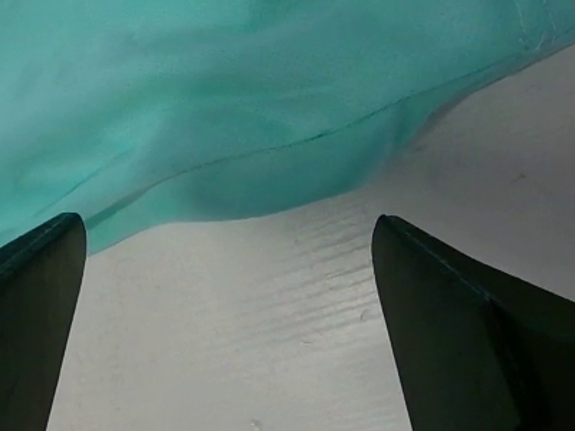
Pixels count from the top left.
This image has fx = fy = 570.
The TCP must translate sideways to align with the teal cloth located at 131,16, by 0.031 m to the left.
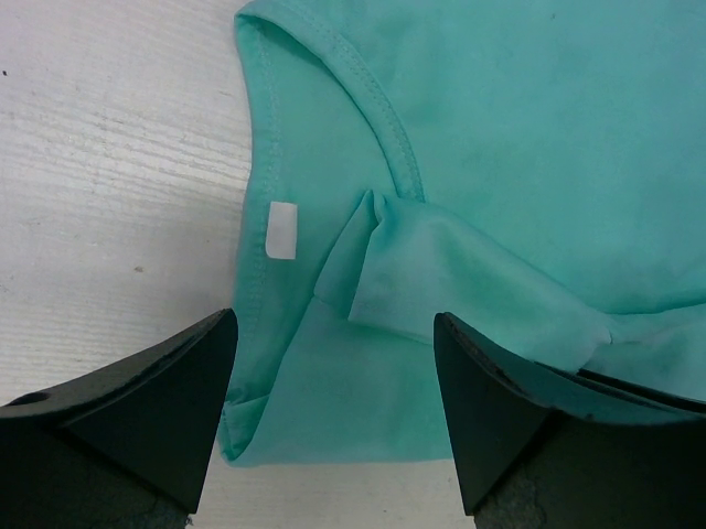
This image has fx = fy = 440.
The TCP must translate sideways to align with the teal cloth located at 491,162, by 0.079 m to the right.
